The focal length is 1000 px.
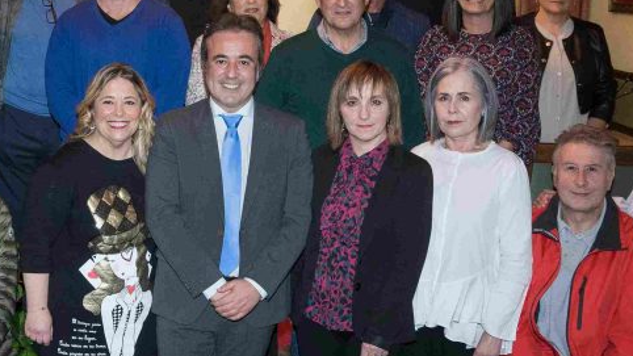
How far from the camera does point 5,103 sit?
12.1ft

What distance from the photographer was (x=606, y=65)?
4350 mm

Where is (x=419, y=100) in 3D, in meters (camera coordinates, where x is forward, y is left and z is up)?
(3.16, -0.31, 0.24)

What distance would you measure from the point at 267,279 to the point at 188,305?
23 centimetres

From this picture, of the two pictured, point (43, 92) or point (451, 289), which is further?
point (43, 92)

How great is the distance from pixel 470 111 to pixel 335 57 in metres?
0.52

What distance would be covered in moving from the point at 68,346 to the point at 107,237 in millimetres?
326

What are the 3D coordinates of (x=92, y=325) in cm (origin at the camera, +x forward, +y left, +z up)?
(273, 62, -41)

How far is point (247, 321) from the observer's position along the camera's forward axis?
278cm

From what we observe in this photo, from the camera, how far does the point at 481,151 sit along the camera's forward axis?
283cm

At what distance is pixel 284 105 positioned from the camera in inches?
124

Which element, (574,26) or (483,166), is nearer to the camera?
(483,166)

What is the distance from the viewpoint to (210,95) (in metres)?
2.80

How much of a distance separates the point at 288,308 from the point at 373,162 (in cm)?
48

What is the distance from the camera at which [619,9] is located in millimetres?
7660

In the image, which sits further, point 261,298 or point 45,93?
point 45,93

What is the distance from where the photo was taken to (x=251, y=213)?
2774 mm

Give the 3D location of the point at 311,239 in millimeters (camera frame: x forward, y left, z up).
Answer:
(2843, 17, -172)

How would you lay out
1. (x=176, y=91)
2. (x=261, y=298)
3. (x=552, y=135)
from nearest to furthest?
1. (x=261, y=298)
2. (x=176, y=91)
3. (x=552, y=135)

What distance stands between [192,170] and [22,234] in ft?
1.67

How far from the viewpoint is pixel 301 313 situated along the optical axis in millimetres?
2875

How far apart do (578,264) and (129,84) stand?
1.34 meters

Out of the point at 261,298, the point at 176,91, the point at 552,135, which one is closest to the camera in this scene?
the point at 261,298
